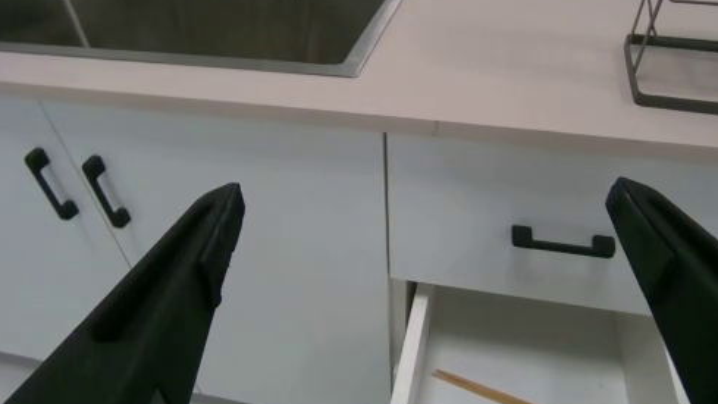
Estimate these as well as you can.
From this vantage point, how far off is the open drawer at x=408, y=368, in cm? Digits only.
54.3
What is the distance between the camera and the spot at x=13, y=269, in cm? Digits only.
81.3
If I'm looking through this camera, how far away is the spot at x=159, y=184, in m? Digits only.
0.591
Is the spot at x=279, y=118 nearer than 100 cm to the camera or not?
Yes.
